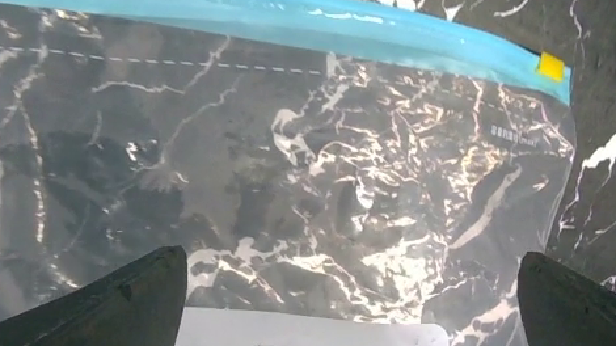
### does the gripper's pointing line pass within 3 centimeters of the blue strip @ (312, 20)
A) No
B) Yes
B

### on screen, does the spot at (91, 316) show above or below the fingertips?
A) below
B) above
A

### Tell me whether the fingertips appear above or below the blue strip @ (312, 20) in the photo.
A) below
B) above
A

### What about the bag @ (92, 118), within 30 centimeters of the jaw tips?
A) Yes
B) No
A

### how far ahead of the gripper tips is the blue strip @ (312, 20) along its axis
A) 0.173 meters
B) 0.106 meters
B

